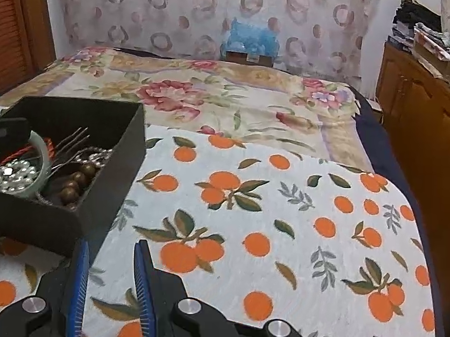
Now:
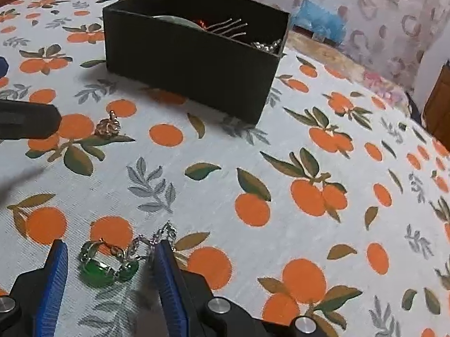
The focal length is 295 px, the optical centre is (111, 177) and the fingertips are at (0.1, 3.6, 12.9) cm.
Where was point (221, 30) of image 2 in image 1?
[68, 147]
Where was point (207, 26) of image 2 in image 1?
[54, 146]
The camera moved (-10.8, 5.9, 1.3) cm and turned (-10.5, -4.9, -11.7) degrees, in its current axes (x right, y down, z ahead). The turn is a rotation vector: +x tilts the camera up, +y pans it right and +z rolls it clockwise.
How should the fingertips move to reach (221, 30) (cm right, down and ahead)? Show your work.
In image 1: (68, 147)
Lens distortion: too large to triangulate
Estimated depth ≈ 24.8 cm
Right of the camera ≈ 10.8 cm
Down from the camera ≈ -14.4 cm
From the fingertips = (right, down, depth) - fingertips = (10.8, -14.4, 24.8) - (0.1, 3.6, 12.9) = (10.7, -18.0, 11.9) cm
Between the fingers? no
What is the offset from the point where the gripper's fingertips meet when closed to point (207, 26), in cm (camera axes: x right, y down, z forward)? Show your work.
In image 1: (54, 146)
Lens distortion: too large to triangulate
Estimated depth ≈ 26.1 cm
Right of the camera ≈ 9.8 cm
Down from the camera ≈ -15.4 cm
From the fingertips = (right, down, depth) - fingertips = (9.8, -15.4, 26.1) - (0.1, 3.6, 12.9) = (9.7, -19.0, 13.2) cm
Between the fingers? no
